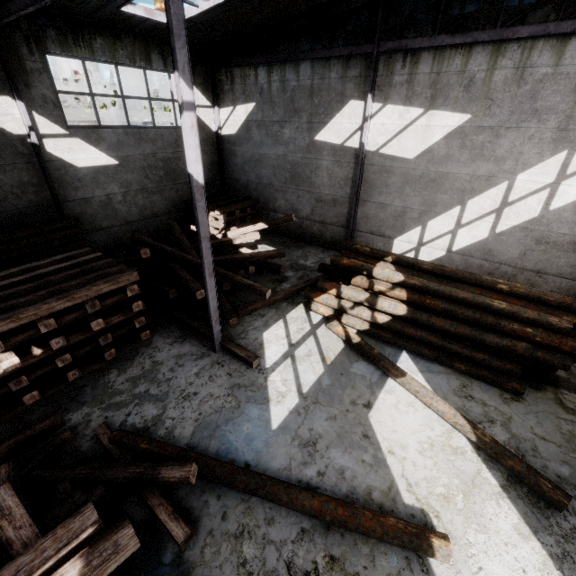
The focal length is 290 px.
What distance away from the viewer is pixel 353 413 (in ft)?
19.6

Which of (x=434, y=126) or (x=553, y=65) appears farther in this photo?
(x=434, y=126)

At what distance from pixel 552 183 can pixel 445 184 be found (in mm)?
2766

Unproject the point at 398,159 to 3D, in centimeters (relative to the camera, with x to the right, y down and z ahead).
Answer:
(397, -462, 1038)

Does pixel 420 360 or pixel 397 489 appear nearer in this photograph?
pixel 397 489

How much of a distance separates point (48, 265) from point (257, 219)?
9.26 metres

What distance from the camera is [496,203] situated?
363 inches

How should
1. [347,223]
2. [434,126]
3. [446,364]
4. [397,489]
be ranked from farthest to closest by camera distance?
[347,223] → [434,126] → [446,364] → [397,489]

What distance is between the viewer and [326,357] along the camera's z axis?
7367mm

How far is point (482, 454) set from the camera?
5297 mm

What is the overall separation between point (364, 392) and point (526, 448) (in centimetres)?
301

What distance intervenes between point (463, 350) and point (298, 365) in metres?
3.95

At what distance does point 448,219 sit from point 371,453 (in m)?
8.44

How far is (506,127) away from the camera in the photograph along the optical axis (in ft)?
27.5

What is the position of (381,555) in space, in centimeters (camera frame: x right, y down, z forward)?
(130, 374, 402)

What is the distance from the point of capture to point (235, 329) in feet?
27.1

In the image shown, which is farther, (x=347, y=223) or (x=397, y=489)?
(x=347, y=223)

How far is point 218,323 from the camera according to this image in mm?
7109

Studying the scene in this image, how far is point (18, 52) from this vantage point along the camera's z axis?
27.6 ft

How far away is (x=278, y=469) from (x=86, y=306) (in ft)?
16.4

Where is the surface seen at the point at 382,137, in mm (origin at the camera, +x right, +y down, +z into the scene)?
(3393, -5439, 10391)

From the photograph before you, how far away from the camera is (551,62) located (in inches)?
292

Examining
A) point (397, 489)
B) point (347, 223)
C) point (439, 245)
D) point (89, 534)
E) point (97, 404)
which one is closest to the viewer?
point (89, 534)
